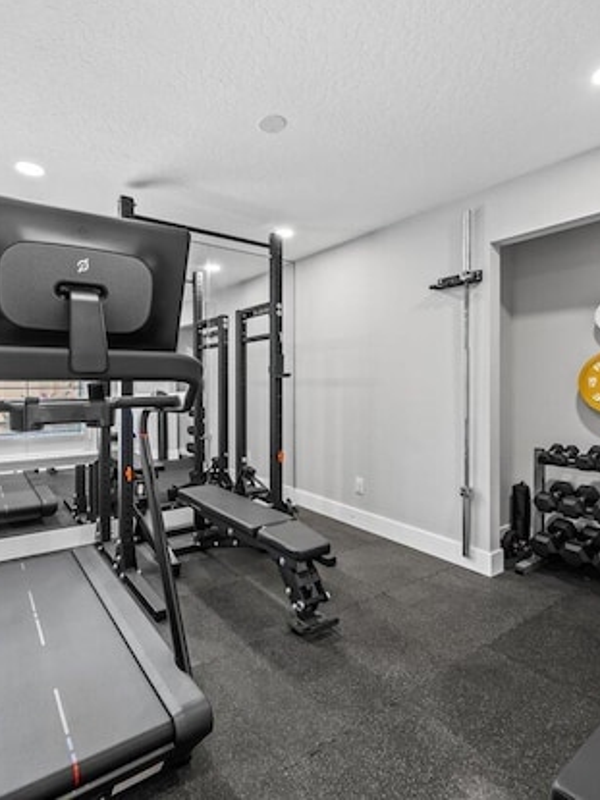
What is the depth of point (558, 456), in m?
3.072
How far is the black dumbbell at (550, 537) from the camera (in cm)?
293.7
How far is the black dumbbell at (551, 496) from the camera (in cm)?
299.0
